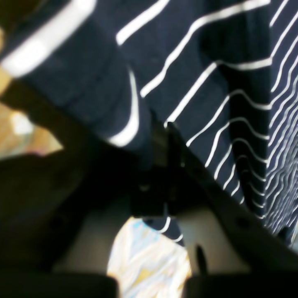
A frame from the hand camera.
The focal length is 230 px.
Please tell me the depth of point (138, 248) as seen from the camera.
That's 14.8cm.
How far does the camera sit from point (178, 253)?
About 18.3cm.
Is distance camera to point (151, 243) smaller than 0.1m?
no
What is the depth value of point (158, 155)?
Its depth is about 9.8cm.
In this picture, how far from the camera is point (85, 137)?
Roughly 9.3cm.
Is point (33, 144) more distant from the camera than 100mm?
no
